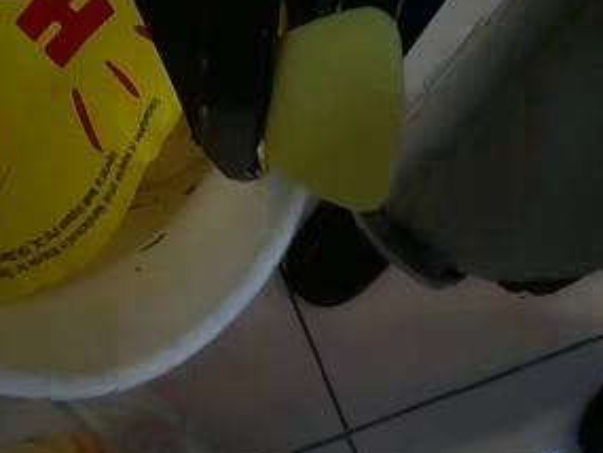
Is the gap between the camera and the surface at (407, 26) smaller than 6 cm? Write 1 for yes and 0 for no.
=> 0
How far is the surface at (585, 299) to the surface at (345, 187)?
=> 59.2 cm
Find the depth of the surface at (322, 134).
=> 8.3 cm
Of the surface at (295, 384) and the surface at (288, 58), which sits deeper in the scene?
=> The surface at (295, 384)
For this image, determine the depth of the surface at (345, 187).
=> 8.7 cm
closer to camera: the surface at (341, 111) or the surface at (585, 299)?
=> The surface at (341, 111)
